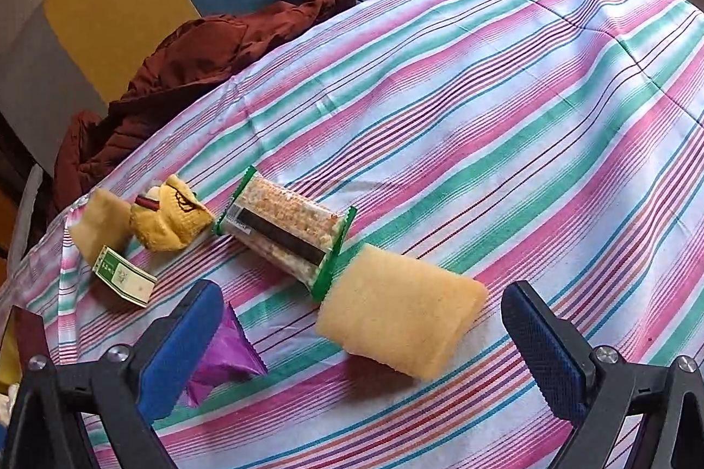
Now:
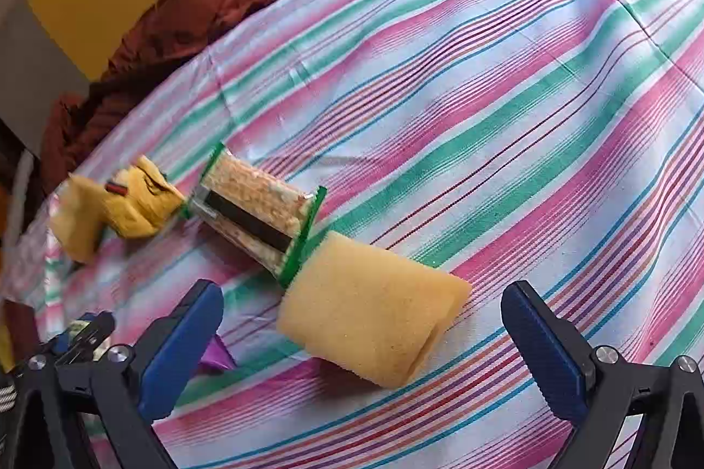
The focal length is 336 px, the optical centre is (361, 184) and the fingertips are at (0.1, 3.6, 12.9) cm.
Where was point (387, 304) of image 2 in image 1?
[417, 304]
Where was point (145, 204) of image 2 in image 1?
[176, 220]
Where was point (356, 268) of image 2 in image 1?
[389, 273]
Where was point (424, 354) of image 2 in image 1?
[449, 350]
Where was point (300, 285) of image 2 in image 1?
[338, 290]
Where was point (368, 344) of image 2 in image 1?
[402, 340]
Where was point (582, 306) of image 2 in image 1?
[584, 309]
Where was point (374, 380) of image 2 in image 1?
[407, 371]
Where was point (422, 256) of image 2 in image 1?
[445, 266]
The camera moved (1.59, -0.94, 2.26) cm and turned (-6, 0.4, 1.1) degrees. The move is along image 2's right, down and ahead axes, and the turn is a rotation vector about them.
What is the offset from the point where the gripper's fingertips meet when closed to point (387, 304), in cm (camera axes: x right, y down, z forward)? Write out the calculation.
Match in image 1: (417, 304)
Lens distortion: small
Without the rotation = (417, 304) rotated by (6, -0.4, -1.1) degrees = (415, 264)
Disparity in y = 264 - 304 = -40 px
Pixels from centre = 264 - 184 = 80 px
Depth = (focal length * move down - pixels from centre * move ahead) / disparity = (336 * (-0.94) - 80 * 2.26) / (-40) = (-315.84 - 180.8) / (-40) = -496.64 / (-40) = 12.4 cm
Right of the camera: about 1.0 cm
Down from the camera: about 4.6 cm
From the fingertips = (right, down, depth) - fingertips = (1.0, 4.6, 12.4) - (0.1, 3.6, 12.9) = (0.9, 1.0, -0.5) cm
Would closing now pinch that exact spot? yes
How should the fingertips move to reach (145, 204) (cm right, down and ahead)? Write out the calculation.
Match in image 1: (176, 220)
Lens distortion: too large to triangulate
Estimated depth: about 22.0 cm
Right of the camera: about -16.7 cm
Down from the camera: about 1.5 cm
From the fingertips = (right, down, depth) - fingertips = (-16.7, 1.5, 22.0) - (0.1, 3.6, 12.9) = (-16.8, -2.1, 9.1) cm
Would closing now pinch that exact spot? no
